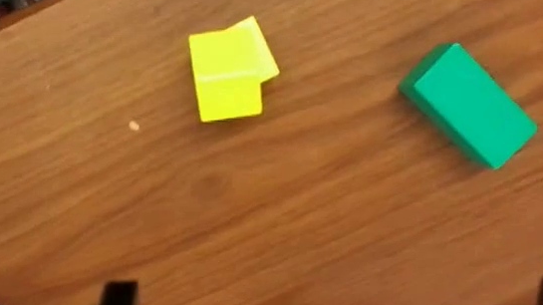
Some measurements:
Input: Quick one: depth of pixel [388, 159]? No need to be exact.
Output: 397 millimetres
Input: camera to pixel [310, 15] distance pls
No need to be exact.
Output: 388 millimetres
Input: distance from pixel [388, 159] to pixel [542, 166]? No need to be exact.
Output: 84 millimetres
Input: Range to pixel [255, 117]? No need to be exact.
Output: 387 millimetres
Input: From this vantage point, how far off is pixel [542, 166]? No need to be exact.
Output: 407 millimetres
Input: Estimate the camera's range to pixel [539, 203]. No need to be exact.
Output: 409 millimetres
